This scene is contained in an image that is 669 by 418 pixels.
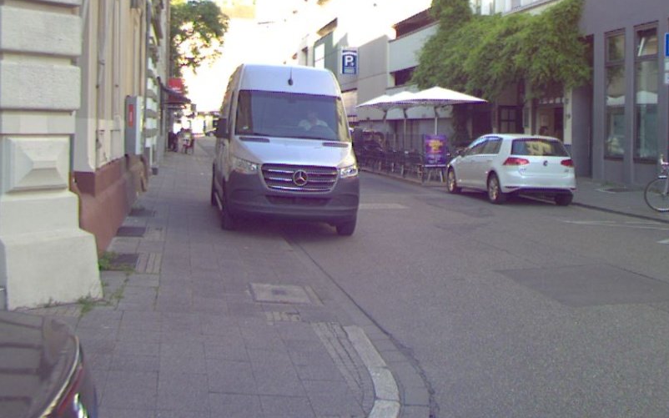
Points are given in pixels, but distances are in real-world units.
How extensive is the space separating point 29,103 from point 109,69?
5.48 m

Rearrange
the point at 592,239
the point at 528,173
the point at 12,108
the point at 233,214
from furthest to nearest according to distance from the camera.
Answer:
the point at 528,173
the point at 233,214
the point at 592,239
the point at 12,108

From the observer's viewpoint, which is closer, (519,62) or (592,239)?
(592,239)

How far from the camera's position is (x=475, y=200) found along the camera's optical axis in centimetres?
1736

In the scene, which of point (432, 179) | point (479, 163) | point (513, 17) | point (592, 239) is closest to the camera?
point (592, 239)

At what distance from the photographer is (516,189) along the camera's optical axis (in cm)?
1765

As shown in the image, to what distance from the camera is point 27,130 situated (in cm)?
638

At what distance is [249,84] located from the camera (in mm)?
12814

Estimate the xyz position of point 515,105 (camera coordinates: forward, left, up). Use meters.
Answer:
(28.85, -6.32, 3.50)

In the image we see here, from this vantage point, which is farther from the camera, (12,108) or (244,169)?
(244,169)

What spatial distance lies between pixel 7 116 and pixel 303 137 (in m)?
6.19

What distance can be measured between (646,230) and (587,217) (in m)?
1.79

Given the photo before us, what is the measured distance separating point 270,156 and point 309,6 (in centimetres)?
5843

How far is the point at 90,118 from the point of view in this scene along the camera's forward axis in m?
9.50

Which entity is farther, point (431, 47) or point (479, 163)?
point (431, 47)

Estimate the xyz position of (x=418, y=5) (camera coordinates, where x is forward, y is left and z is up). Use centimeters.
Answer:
(3798, -391, 916)

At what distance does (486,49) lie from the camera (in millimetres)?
25429

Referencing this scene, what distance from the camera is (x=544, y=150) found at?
17122mm

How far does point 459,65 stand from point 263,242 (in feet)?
60.1

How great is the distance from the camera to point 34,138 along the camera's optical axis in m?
6.39

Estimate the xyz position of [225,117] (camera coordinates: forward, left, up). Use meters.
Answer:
(12.53, 1.67, 1.35)

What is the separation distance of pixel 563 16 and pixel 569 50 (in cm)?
99

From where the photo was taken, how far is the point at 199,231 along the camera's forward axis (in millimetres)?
11397
